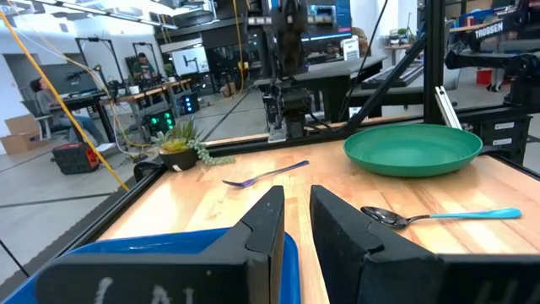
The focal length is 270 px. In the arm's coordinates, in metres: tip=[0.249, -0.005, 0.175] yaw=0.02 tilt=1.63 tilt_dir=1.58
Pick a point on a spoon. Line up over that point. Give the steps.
Spoon: pixel (396, 220)
Spot straight below the gripper: below the picture
Error right in the picture ≈ 0.134 m
Error up in the picture ≈ 0.229 m
Picture right, in the arm's axes = (cos(yaw), sin(yaw)) = (cos(0.02), sin(0.02)) = (1.000, 0.020)
Picture up, in the arm's axes = (-sin(yaw), cos(yaw)) = (-0.020, 1.000)
Move = error right * picture right + error up * picture up = 0.134 * (1.000, 0.020) + 0.229 * (-0.020, 1.000) = (0.129, 0.232) m
New position = tip + move = (0.249, -0.005) + (0.129, 0.232) = (0.378, 0.227) m
Length of the move = sqrt(0.129^2 + 0.232^2) = 0.265 m
Lined up before moving (within 0.02 m)? 0.265 >= 0.02, so no
